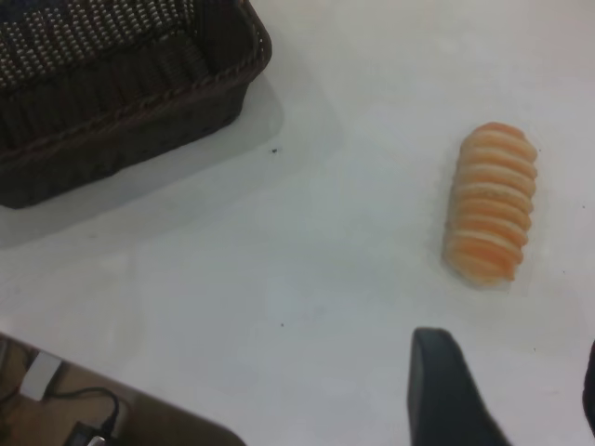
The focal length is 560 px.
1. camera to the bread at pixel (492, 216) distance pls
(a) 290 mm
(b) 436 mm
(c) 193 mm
b
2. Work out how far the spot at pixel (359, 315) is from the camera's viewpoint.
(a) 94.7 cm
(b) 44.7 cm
b
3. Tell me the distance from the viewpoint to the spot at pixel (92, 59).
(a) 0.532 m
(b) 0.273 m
a
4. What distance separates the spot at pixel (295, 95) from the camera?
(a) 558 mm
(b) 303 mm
a
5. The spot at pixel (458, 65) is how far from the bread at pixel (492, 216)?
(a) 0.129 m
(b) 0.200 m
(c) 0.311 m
b
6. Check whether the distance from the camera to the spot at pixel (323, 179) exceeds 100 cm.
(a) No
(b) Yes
a
